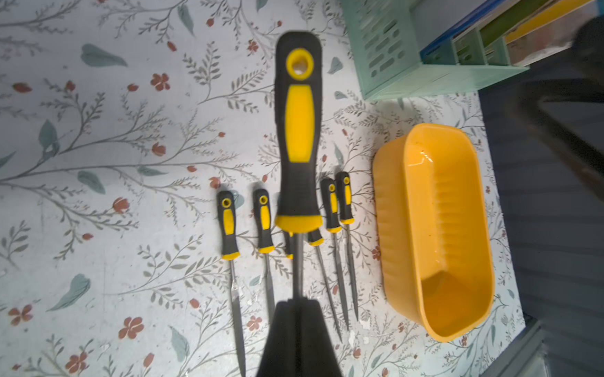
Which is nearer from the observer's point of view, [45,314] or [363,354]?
[45,314]

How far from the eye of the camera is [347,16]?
12.71 inches

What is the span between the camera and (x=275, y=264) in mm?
248

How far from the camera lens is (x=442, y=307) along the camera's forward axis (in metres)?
0.33

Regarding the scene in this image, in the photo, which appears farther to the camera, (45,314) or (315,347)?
(45,314)

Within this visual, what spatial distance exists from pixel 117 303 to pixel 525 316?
75.9 centimetres

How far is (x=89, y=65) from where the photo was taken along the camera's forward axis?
181mm

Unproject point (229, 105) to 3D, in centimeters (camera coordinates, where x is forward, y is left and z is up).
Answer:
(23.6, 7.6, 8.1)

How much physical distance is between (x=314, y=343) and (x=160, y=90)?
22.9 cm

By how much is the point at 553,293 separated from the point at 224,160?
0.70 meters

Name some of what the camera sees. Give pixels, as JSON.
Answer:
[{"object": "black-and-yellow handle", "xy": [299, 129]}]

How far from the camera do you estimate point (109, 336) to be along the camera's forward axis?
177 mm

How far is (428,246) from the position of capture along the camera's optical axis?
370mm

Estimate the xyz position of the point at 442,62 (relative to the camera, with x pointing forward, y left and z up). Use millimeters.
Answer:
(308, -185, 156)

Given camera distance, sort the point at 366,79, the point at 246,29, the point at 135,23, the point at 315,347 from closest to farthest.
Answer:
the point at 315,347
the point at 135,23
the point at 246,29
the point at 366,79

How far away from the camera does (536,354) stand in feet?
1.66

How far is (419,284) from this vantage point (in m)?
0.26

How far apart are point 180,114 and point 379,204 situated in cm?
25.4
